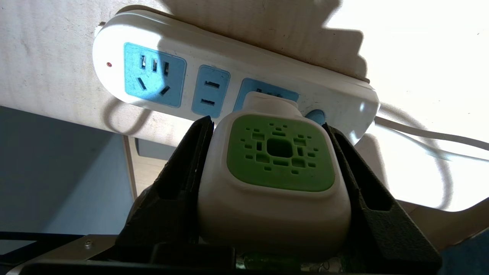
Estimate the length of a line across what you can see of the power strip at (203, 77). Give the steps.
Actual size ≈ 18.0 cm
Edges: (93, 43), (366, 129)
Size in pixels = sqrt((366 - 93)^2 + (129 - 43)^2) = 286 px
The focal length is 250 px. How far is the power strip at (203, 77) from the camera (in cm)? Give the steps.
Distance = focal length * actual size / size in pixels = 250 * 18.0 / 286 = 15.7 cm
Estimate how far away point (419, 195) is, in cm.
24.3
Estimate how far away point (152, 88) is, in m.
0.16
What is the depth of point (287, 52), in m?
0.16
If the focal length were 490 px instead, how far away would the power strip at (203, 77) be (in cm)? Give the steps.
Distance = focal length * actual size / size in pixels = 490 * 18.0 / 286 = 30.8 cm
